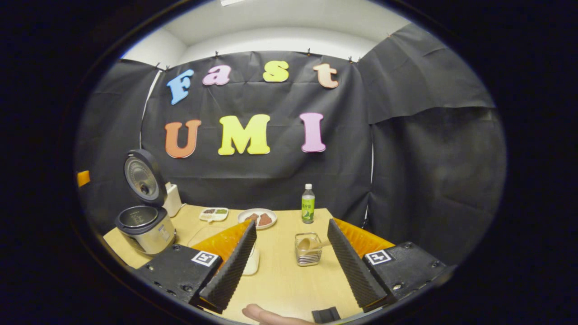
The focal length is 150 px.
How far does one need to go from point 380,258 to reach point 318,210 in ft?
2.624

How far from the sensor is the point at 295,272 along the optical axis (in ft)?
1.055

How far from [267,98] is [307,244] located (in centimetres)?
102.3

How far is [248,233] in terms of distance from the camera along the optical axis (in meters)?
0.118

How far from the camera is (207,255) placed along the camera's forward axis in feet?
0.209

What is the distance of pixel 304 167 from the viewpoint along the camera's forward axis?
0.966m

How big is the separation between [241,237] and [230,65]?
1348mm

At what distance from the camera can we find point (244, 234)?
112 millimetres

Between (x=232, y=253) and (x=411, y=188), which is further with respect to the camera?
(x=411, y=188)

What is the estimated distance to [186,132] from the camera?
81.3 centimetres

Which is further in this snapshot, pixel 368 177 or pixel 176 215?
pixel 368 177

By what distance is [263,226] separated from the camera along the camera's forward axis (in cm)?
59.6

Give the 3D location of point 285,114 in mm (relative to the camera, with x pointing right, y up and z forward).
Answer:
(-28, 414, 965)

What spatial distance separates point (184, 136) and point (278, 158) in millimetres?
710

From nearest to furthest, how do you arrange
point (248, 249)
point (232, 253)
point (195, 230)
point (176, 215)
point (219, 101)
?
point (232, 253) < point (248, 249) < point (195, 230) < point (176, 215) < point (219, 101)

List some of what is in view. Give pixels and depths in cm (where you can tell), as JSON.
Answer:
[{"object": "metal chopstick holder", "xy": [309, 255], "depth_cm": 34.3}, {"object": "white toaster", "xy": [171, 198], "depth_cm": 59.7}, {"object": "wooden table", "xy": [284, 284]}, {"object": "rice cooker", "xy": [145, 228]}, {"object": "green bottle", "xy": [308, 204], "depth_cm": 64.6}, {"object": "divided dish", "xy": [212, 214], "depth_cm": 68.6}]

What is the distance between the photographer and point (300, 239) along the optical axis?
0.405 metres

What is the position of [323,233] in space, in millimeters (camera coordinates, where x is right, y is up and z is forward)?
(148, -331, 556)
